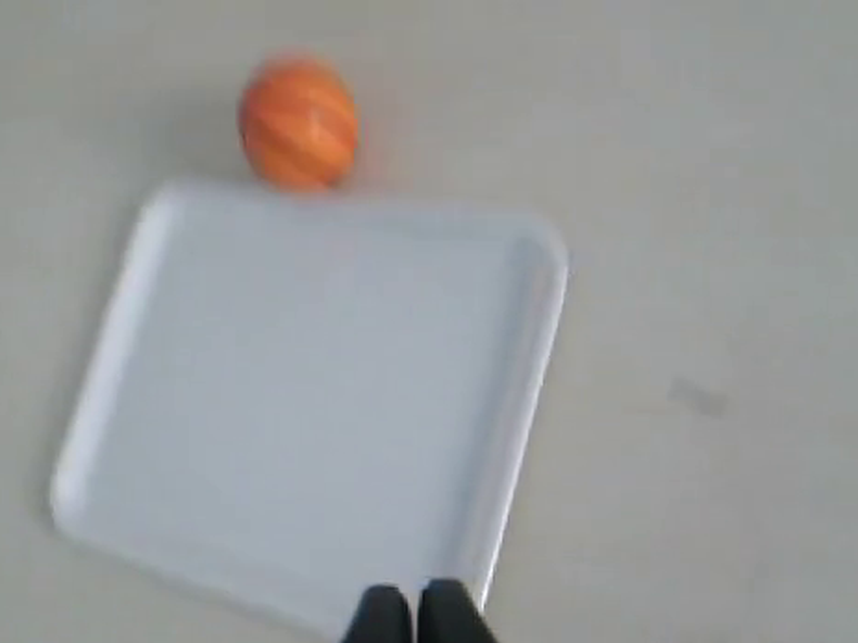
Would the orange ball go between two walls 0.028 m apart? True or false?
false
